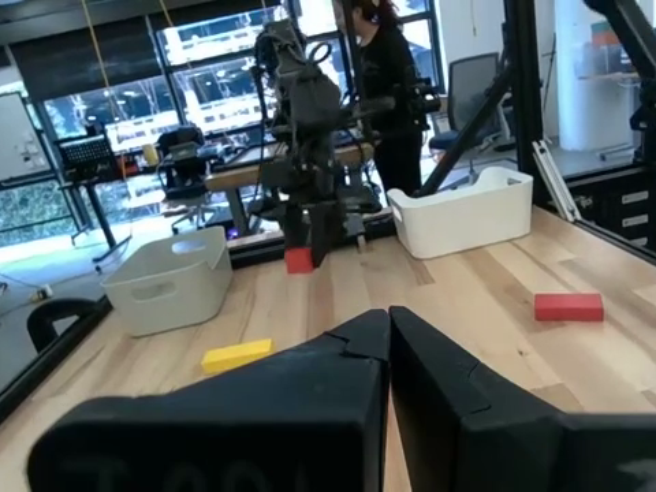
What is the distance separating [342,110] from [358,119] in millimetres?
26

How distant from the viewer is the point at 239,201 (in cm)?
211.0

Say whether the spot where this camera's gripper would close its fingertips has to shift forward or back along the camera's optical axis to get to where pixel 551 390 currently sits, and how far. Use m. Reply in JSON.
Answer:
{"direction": "forward", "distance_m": 0.229}

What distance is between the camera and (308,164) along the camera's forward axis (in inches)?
20.94

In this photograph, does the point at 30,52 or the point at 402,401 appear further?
the point at 30,52

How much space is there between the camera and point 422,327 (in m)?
0.09

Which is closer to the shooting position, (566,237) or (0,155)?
(566,237)

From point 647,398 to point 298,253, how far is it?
39.2cm

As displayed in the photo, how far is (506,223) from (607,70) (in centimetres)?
383.3

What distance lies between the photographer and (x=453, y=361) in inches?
2.89

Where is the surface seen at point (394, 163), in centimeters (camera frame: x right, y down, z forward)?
(32.8, -40.6, 217.4)

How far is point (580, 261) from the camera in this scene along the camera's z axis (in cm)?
52.4

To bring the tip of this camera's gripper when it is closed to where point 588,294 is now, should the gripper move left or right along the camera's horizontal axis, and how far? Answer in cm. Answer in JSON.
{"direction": "right", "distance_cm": 24.1}

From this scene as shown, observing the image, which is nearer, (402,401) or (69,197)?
(402,401)

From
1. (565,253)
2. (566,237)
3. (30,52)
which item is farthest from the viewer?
(30,52)

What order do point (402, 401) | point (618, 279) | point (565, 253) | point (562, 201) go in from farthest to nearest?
point (562, 201), point (565, 253), point (618, 279), point (402, 401)

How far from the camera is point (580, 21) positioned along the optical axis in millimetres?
3536

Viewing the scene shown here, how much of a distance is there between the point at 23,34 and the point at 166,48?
115.8cm

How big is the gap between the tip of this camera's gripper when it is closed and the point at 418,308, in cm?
40.9

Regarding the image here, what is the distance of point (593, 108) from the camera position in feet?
12.14

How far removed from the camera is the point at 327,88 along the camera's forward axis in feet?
1.72

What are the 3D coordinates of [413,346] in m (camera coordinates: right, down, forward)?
(0.016, 0.019, 0.081)

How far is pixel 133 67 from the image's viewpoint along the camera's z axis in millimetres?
3819

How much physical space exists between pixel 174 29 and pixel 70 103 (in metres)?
1.11

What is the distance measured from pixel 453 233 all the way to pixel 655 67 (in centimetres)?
43.7

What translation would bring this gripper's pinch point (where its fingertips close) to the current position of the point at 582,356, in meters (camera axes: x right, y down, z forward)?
(0.202, 0.073, 0.256)

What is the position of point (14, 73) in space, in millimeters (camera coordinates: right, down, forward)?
(-2667, -1471, 3843)
